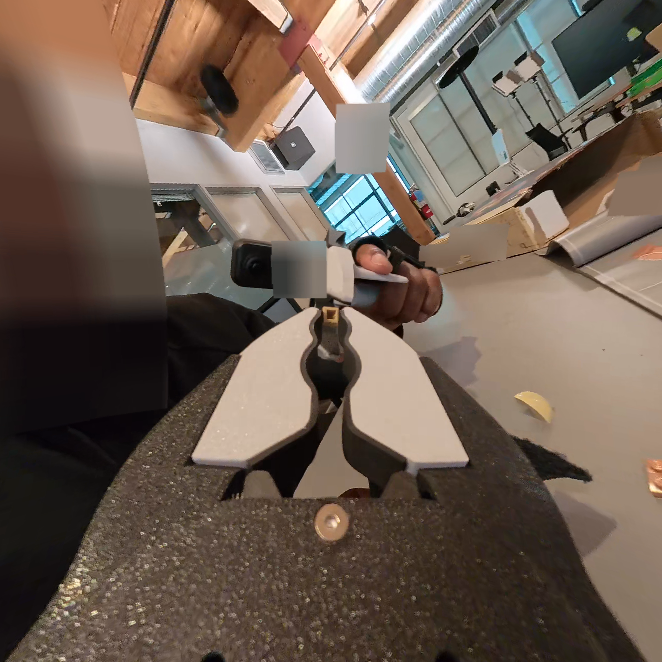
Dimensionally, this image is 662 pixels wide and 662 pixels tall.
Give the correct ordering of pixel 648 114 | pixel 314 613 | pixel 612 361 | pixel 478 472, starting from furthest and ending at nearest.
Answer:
1. pixel 648 114
2. pixel 612 361
3. pixel 478 472
4. pixel 314 613

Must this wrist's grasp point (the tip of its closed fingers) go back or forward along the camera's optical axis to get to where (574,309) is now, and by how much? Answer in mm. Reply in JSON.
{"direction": "forward", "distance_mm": 102}

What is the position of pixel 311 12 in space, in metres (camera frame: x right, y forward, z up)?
(-0.176, 2.548, 2.918)

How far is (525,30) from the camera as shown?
4.484m

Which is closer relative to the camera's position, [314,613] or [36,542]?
[314,613]

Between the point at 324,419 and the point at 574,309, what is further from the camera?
the point at 324,419

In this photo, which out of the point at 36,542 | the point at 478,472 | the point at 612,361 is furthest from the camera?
the point at 36,542

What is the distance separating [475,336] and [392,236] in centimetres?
239.9

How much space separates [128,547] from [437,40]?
5725 millimetres

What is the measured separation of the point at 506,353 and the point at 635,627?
19.0 centimetres

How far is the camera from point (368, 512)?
0.051 metres

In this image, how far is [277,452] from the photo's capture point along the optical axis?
0.215ft

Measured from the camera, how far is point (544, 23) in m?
4.391

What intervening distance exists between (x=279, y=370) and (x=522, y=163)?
5945 millimetres

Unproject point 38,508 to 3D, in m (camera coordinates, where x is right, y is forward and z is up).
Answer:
(-0.225, 0.213, -0.136)

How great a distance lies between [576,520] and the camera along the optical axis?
0.404ft

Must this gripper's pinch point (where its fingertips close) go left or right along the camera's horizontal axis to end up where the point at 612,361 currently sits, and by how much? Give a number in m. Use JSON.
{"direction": "right", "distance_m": 0.181}

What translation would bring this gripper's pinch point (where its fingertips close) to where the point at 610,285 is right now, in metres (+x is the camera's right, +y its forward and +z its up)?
(0.238, 0.092, 0.029)

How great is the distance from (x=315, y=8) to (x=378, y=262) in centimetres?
371.1

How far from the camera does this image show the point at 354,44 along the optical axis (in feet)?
12.949

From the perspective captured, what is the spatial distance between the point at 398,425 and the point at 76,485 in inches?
11.81

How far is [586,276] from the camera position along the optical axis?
0.908 ft

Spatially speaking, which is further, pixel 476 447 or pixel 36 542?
pixel 36 542

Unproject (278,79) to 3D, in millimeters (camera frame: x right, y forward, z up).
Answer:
(-548, 2876, 2608)

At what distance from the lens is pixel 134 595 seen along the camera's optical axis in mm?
41

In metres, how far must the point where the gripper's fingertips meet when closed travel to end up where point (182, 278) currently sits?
3.279

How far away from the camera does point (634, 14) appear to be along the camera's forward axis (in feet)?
7.133
